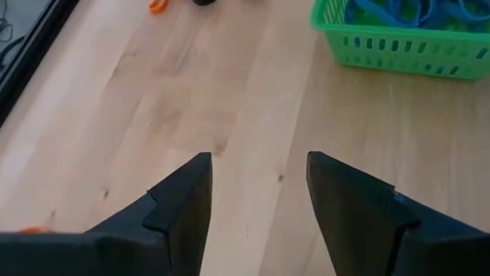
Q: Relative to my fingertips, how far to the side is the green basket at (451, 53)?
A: 4.3 inches right.
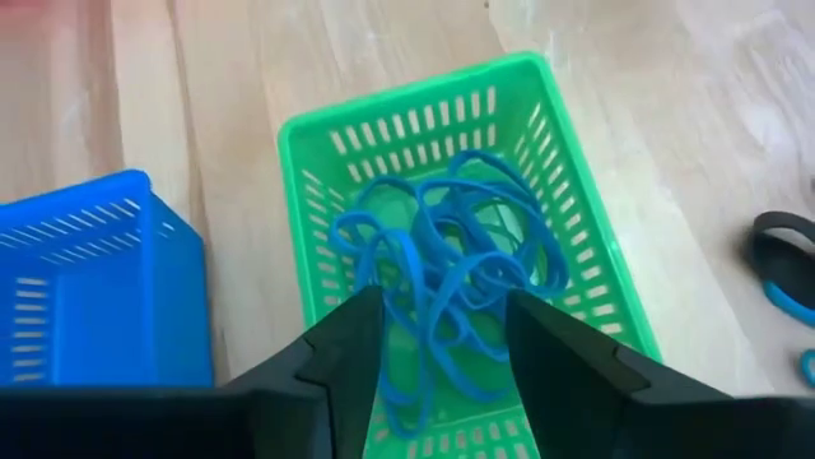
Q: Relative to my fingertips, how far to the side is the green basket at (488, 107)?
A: 0.9 inches right.
